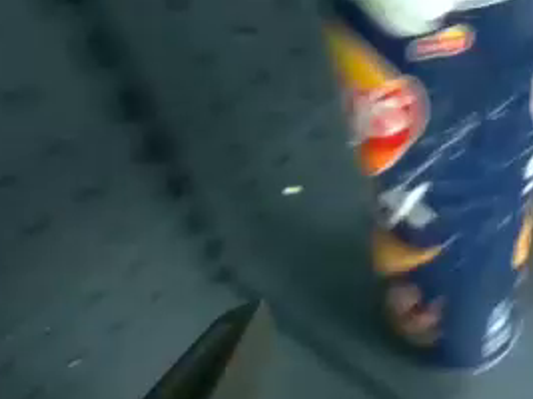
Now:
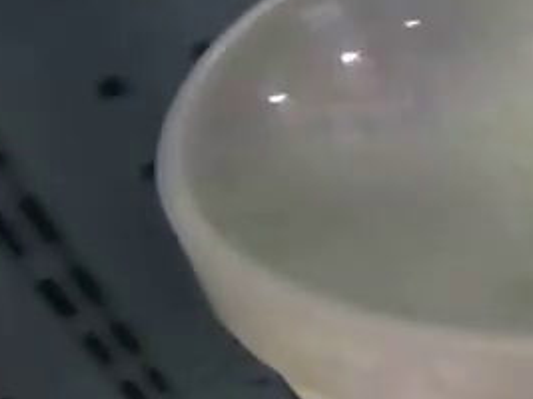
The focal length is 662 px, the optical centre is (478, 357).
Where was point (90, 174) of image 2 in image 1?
[128, 15]
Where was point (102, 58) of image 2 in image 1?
out of view
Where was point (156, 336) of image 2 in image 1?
[175, 151]
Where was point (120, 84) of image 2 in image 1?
out of view
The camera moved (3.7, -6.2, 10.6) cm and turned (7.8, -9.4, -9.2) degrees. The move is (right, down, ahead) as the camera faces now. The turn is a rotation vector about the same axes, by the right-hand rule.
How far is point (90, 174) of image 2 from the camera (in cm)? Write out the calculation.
Match in image 1: (128, 15)
Lens distortion: small
With the camera's turn undone = (128, 15) rotated by (-7.8, 9.4, 9.2) degrees = (317, 102)
Shift in x = 317 - 90 = 227 px
Pixels from centre = 317 - 478 = -161 px
Depth = (focal length × move right - pixels from centre × move ahead) / shift = (662 × 3.7 - (-161) × 10.6) / 227 = (2449.4 - (-1706.6)) / 227 = 4156 / 227 = 18.3 cm
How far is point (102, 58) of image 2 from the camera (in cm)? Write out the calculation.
Match in image 1: out of view, so can't triangulate
Depth ≈ 16.9 cm
